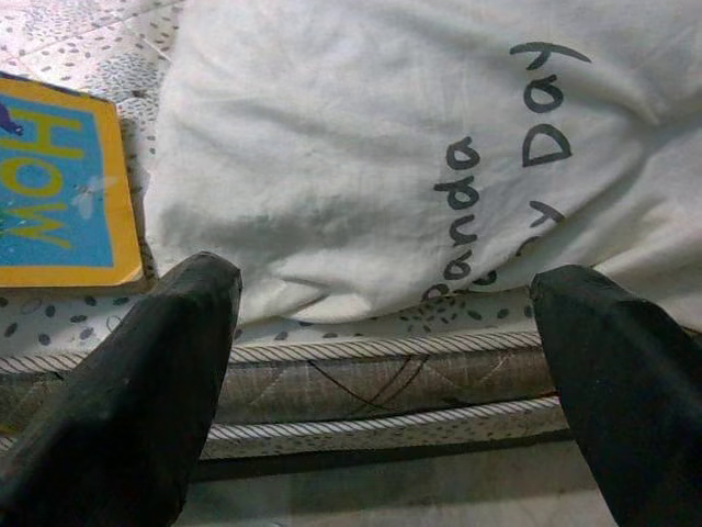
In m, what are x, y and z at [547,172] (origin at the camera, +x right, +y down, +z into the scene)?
(0.091, -0.042, 0.209)

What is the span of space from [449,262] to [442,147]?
5.8cm

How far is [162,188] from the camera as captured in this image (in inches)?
9.11

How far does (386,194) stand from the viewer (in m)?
0.213

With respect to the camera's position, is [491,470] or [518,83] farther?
[491,470]

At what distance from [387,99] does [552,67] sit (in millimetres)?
73

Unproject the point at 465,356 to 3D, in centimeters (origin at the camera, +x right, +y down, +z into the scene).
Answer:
(6.7, 5.7, 26.9)

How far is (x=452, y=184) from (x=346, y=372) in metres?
0.129

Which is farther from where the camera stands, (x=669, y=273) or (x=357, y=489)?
(x=357, y=489)

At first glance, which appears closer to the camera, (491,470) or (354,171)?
(354,171)

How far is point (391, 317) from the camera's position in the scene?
0.267m

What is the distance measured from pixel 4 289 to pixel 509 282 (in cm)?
27.6

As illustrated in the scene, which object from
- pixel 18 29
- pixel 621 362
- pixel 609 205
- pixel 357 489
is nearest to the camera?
pixel 621 362

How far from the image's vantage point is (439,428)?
1.085ft

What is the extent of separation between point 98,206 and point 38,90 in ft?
0.330

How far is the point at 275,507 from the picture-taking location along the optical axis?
0.580 meters

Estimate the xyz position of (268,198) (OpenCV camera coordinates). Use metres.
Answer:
(-0.043, -0.032, 0.222)

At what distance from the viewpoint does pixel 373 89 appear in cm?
20.4

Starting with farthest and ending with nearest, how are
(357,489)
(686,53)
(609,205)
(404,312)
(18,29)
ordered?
(357,489)
(18,29)
(404,312)
(609,205)
(686,53)

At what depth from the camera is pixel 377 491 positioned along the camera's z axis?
59.6 cm

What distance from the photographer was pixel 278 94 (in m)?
0.212

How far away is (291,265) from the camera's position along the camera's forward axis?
0.797ft

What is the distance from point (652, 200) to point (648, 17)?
0.081 meters
